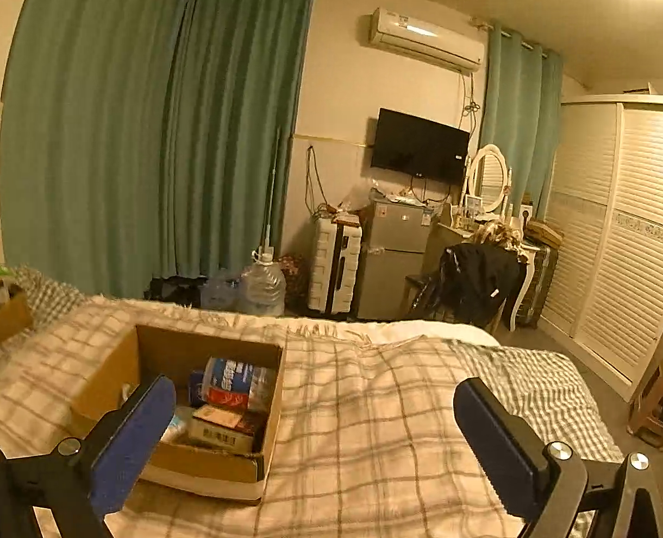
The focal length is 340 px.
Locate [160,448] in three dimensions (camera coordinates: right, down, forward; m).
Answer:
(-0.162, 0.171, 0.256)

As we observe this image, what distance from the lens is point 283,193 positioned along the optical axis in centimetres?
232.8

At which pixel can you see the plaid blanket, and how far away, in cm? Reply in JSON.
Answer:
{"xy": [371, 513], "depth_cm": 28.6}

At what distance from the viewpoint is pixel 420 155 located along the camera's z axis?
2.29m

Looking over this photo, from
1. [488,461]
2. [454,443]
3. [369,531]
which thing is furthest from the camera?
[454,443]

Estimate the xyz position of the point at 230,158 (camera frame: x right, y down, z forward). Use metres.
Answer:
(-0.719, -0.801, 2.239)

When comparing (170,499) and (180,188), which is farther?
(180,188)

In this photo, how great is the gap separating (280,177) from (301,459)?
2145 millimetres

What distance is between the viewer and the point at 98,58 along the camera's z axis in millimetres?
1007

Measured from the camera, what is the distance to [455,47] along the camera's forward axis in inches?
77.86

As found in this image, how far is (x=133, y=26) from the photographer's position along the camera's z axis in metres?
1.20

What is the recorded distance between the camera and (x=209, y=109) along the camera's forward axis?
2.11 m

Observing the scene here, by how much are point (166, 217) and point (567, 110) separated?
3.49 metres

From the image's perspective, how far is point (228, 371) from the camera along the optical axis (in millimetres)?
383

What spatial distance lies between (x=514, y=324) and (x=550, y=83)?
219.5 centimetres

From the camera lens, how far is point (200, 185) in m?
2.25

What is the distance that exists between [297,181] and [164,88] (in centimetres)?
121.1

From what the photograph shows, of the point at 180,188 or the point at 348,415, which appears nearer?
the point at 348,415
